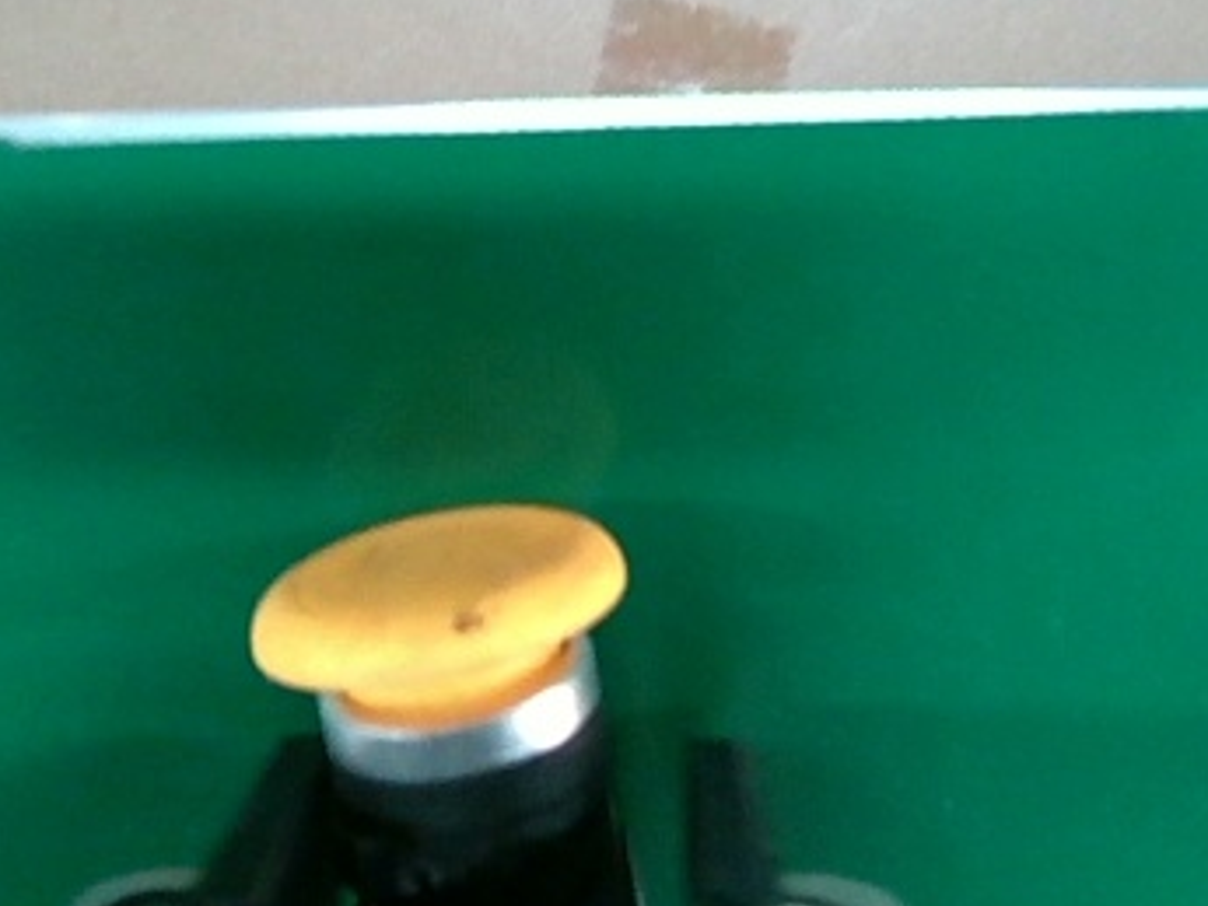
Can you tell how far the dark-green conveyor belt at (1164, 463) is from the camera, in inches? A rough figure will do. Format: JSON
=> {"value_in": 6}
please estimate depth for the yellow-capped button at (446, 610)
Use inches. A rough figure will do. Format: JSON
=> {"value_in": 5}
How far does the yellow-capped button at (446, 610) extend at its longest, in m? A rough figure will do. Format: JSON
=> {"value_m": 0.04}
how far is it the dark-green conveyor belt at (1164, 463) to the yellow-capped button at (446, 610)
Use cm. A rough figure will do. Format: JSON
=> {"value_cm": 8}
